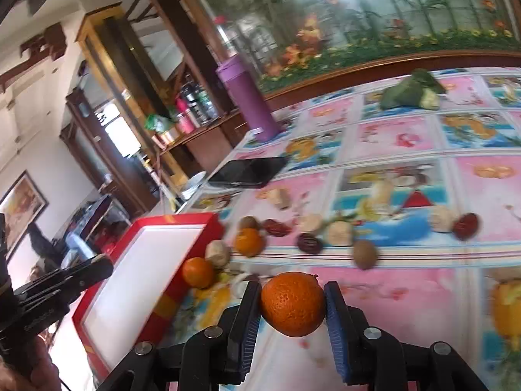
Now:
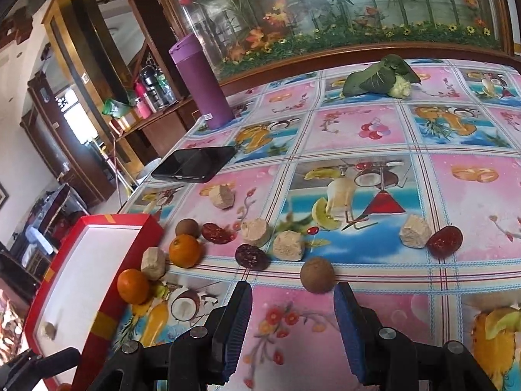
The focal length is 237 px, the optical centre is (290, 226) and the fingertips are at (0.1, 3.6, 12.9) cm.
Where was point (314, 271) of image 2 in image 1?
[361, 253]
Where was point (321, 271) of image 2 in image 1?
[367, 252]
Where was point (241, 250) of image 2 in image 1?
[301, 237]
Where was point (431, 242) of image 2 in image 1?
[455, 227]
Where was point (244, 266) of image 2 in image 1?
[302, 251]
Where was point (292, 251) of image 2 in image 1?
[343, 238]
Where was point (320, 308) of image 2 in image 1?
[366, 281]
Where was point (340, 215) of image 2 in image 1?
[381, 209]
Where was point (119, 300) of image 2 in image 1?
[183, 285]
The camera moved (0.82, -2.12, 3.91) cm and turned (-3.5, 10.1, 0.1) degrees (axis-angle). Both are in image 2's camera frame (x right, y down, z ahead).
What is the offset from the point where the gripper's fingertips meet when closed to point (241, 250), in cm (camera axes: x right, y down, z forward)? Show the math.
In image 1: (301, 237)
Lens distortion: small
With the camera's turn undone = (301, 237) rotated by (3.5, -10.1, -0.1) degrees = (259, 223)
Disparity in y = 223 - 250 = -27 px
Pixels from centre = 223 - 226 = -3 px
Depth = (focal length × move down - pixels from centre × move ahead) / disparity = (237 × (-2.12) - (-3) × 3.91) / (-27) = (-502.44 - (-11.73)) / (-27) = -490.71 / (-27) = 18.2 cm
Right of the camera = (x - centre x) × depth / focal length = (241 - 290) × 18.2 / 237 = -3.8 cm
Down from the camera = (y - centre y) × depth / focal length = (250 - 226) × 18.2 / 237 = 1.8 cm
Offset = (right, down, depth) - fingertips = (-3.8, 1.8, 18.2) - (0.1, 3.6, 12.9) = (-3.9, -1.8, 5.3) cm
Is that point where the fingertips would close? no
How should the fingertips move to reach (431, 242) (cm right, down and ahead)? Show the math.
In image 1: (455, 227)
Lens distortion: too large to triangulate
Estimated depth ≈ 13.5 cm
Right of the camera ≈ 9.2 cm
Down from the camera ≈ 1.0 cm
Offset = (right, down, depth) - fingertips = (9.2, 1.0, 13.5) - (0.1, 3.6, 12.9) = (9.1, -2.6, 0.6) cm
Is that point where the fingertips would close? no
